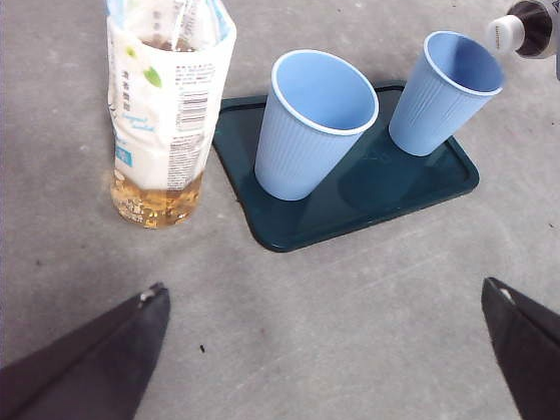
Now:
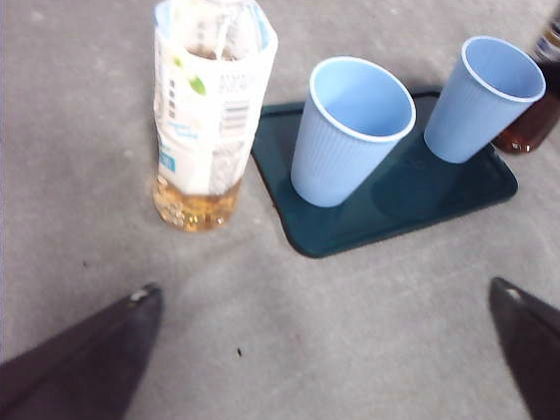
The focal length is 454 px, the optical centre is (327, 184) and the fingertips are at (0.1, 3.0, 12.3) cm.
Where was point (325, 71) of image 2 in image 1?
[287, 64]
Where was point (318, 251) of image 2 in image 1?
[283, 245]
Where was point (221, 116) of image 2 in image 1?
[179, 109]
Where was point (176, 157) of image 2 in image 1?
[133, 151]
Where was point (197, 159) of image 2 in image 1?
[155, 153]
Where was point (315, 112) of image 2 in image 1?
[277, 105]
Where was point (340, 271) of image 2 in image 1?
[305, 264]
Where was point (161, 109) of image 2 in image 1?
[115, 101]
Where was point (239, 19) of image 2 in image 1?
[196, 9]
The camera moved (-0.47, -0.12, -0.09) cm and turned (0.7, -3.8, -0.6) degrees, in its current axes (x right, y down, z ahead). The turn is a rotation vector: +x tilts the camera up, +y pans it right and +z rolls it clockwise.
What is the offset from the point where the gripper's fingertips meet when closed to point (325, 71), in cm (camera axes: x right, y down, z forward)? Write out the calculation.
Same point in image 1: (287, 64)
Lens distortion: small
With the camera's turn undone = (287, 64) rotated by (-0.7, 3.8, 0.6) degrees = (319, 70)
Shift in x = 319 - 325 = -6 px, too small to triangulate
Depth by eye: about 34.5 cm
Right of the camera = (x - centre x) * depth / focal length = (325 - 327) * 34.5 / 454 = -0.2 cm
Down from the camera = (y - centre y) * depth / focal length = (71 - 184) * 34.5 / 454 = -8.6 cm
Offset = (right, down, depth) - fingertips = (-0.2, -8.6, 34.5) - (0.1, 3.0, 12.3) = (-0.3, -11.6, 22.2) cm
Between the fingers? no
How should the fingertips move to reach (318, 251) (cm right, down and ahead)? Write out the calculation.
Same point in image 1: (283, 245)
Lens distortion: small
With the camera's turn undone = (283, 245) rotated by (-0.7, 3.8, 0.6) degrees = (313, 250)
Shift in x = 313 - 318 = -5 px, too small to triangulate
Depth by eye: about 37.2 cm
Right of the camera = (x - centre x) * depth / focal length = (318 - 327) * 37.2 / 454 = -0.7 cm
Down from the camera = (y - centre y) * depth / focal length = (251 - 184) * 37.2 / 454 = 5.5 cm
Offset = (right, down, depth) - fingertips = (-0.7, 5.5, 37.2) - (0.1, 3.0, 12.3) = (-0.8, 2.5, 24.9) cm
Between the fingers? no
